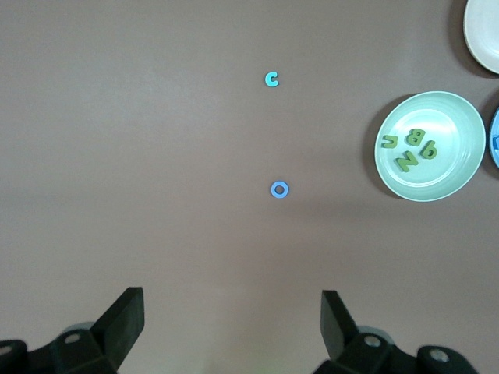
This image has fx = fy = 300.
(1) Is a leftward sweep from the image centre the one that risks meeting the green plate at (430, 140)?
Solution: no
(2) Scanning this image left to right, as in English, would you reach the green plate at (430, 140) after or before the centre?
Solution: after
